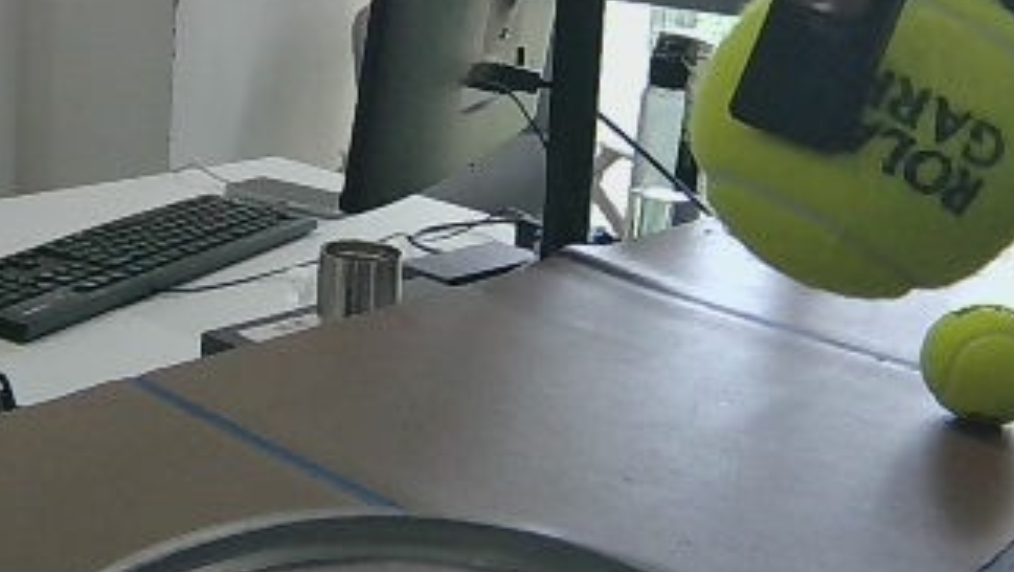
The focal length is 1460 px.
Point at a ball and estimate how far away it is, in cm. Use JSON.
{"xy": [987, 356], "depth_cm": 78.1}
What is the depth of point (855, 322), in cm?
97.5
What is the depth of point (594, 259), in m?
1.08
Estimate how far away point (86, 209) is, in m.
1.54
